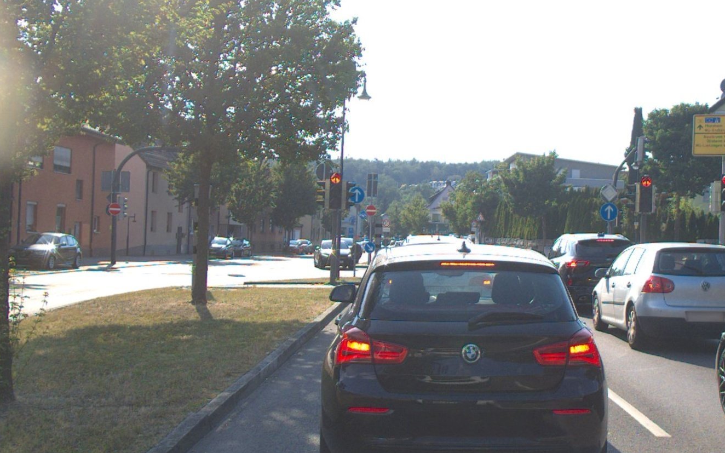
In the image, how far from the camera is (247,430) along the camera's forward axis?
23.0 ft

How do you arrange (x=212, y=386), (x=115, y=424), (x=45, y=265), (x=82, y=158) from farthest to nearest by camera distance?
(x=82, y=158) → (x=45, y=265) → (x=212, y=386) → (x=115, y=424)

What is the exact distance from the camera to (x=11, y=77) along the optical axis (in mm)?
6272

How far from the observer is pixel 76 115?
7.35 meters

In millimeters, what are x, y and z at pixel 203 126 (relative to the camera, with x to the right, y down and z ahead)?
(-3383, -2044, 19291)

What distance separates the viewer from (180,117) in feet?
58.0

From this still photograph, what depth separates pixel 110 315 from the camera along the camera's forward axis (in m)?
15.5

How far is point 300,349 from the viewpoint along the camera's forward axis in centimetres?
1201

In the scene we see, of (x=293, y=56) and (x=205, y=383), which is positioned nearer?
(x=205, y=383)

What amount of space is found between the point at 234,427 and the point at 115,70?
2751mm

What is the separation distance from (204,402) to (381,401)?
120 inches

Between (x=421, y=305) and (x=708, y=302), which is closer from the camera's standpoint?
(x=421, y=305)

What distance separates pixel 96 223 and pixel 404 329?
52.7 metres

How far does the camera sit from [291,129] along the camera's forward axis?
53.1 feet

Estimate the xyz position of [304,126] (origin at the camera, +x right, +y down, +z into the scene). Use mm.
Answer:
(-1055, -1730, 16272)

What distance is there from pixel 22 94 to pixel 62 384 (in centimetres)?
281

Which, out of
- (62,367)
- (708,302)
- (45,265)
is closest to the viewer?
(62,367)

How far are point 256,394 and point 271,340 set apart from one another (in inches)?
133

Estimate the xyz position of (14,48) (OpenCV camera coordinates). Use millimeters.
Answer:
(-2664, -1305, 7029)

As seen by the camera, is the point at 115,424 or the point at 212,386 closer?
the point at 115,424

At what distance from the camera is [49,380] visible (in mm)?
8361

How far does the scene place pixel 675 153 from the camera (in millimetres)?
51629

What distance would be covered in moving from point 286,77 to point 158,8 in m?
9.31
